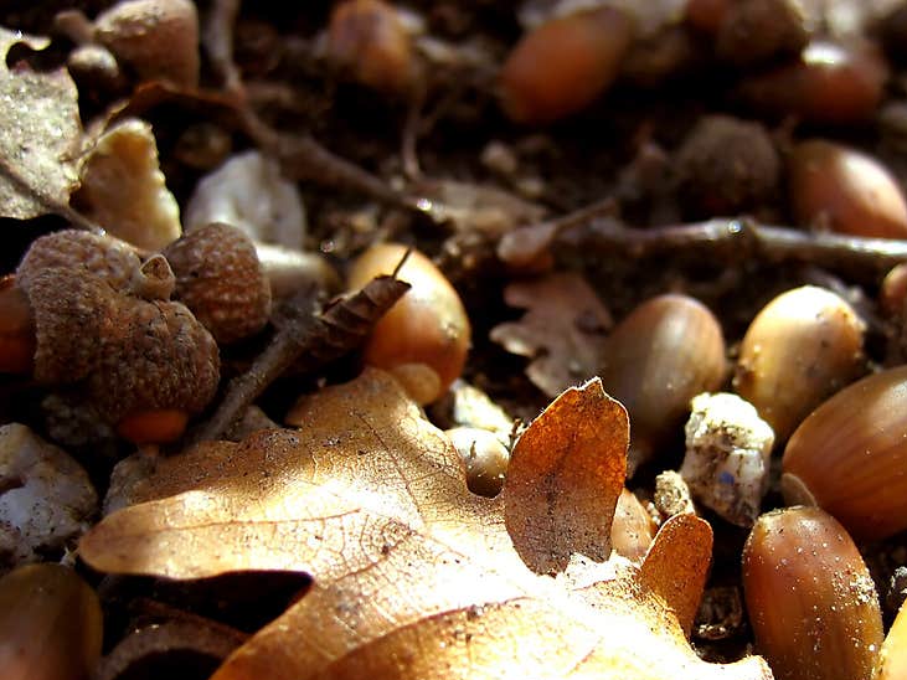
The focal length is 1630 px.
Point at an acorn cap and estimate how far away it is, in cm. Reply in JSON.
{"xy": [153, 361], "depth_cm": 15.9}
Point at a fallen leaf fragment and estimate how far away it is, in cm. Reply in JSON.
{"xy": [458, 619], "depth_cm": 14.4}
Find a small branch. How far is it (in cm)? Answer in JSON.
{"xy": [758, 243], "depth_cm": 20.4}
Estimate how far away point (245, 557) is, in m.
0.143
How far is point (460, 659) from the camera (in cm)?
14.2
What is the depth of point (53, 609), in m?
0.146
